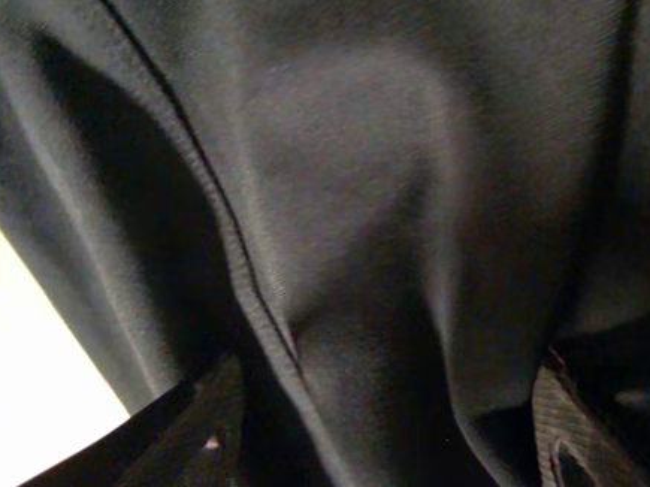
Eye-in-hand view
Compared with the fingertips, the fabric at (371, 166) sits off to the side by 0.3 cm to the left.
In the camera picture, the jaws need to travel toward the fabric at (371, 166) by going up.
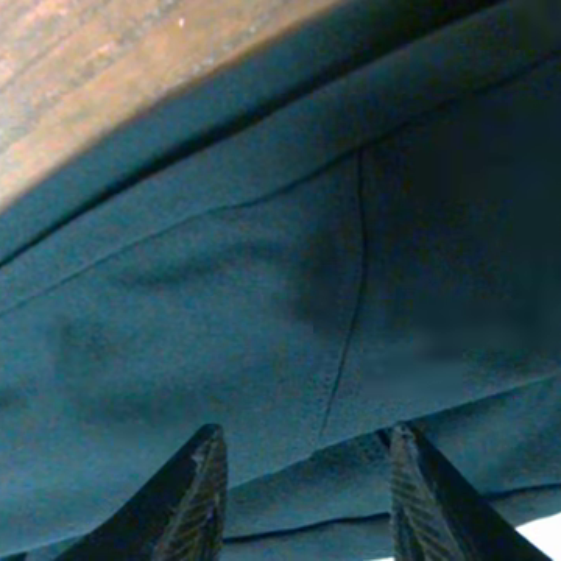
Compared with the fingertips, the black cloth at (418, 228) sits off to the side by 2.6 cm to the right.
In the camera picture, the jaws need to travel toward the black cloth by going up.
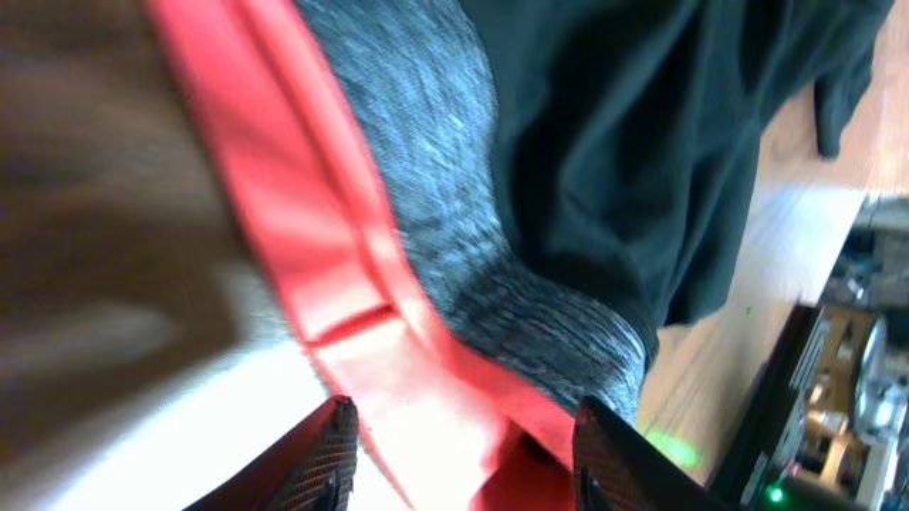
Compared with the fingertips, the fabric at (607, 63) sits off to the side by 5.4 cm to the right.
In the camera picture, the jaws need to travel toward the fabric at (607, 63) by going up.
